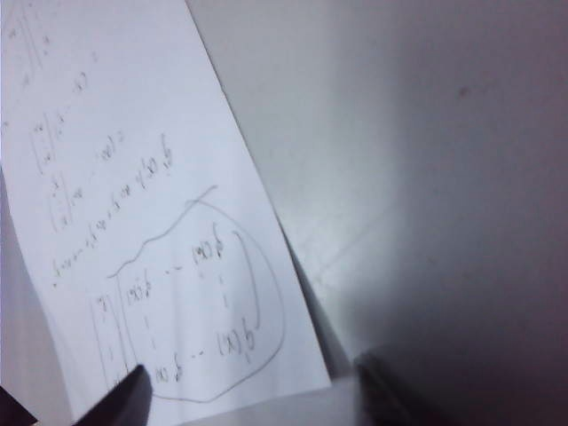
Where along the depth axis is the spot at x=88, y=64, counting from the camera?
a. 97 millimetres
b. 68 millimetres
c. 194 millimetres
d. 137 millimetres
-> c
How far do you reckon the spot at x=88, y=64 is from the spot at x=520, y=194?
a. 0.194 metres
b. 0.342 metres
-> a
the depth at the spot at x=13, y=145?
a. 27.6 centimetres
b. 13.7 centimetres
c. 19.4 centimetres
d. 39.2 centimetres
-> a
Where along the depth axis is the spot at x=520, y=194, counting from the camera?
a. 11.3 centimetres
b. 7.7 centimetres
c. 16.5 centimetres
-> b
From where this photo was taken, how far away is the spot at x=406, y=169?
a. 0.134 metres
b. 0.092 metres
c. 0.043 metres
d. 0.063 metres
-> b
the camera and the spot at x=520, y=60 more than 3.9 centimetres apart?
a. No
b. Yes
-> b
